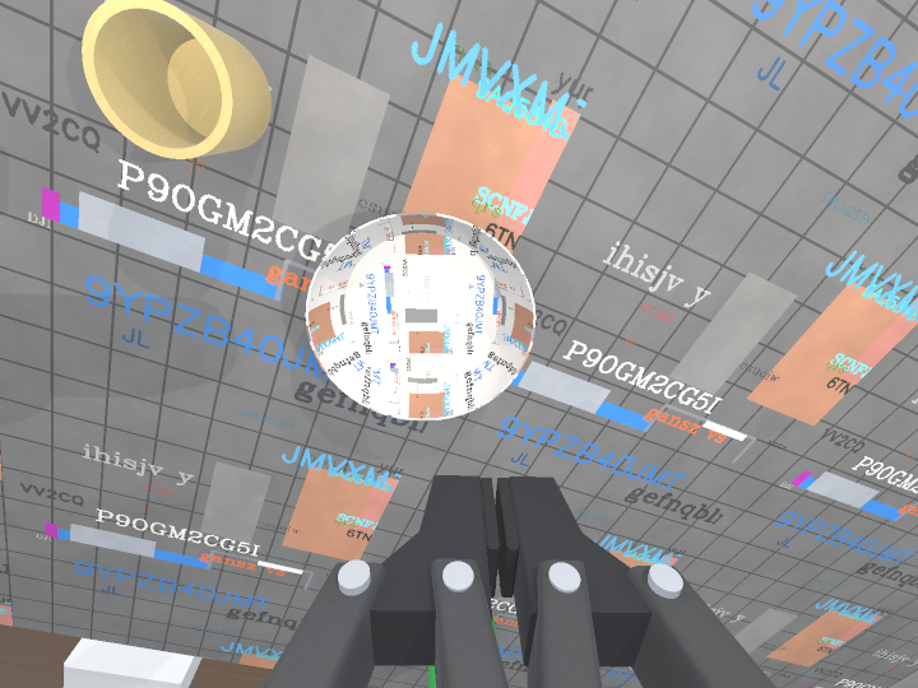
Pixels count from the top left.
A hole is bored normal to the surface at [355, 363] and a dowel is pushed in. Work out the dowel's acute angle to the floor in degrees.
35 degrees

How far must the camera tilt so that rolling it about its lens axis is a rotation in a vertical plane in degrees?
63 degrees

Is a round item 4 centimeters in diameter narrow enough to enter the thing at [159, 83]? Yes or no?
Yes

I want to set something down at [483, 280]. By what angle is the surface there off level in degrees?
0 degrees

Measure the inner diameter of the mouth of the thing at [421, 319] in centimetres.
14 centimeters

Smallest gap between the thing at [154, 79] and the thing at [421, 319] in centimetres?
6 centimeters

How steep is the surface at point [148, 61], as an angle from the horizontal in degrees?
88 degrees

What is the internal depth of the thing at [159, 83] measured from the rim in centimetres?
5 centimeters

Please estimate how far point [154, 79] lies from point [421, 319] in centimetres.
18 centimeters

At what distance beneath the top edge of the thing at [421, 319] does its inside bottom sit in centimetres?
3 centimeters

